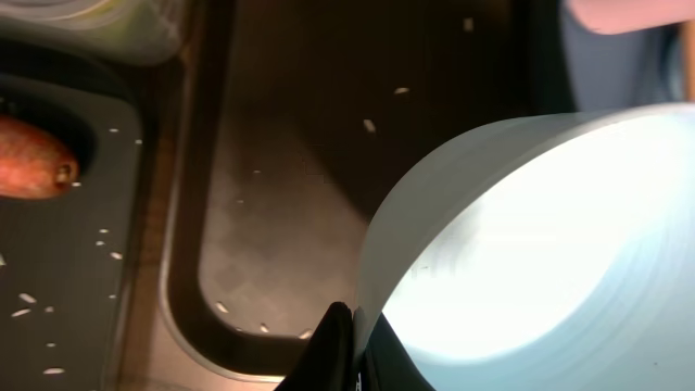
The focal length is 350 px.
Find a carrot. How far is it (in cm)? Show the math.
Location: (39, 168)
Endpoints: (39, 129), (39, 198)
Span in the image = 198 - 129 = 69 px
Physical span ~ 2.5 cm
Depth = focal length * physical span / span in the image = 350 * 2.5 / 69 = 12.7 cm
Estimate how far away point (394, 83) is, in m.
0.176
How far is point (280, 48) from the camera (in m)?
0.162
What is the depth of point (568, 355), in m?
0.128
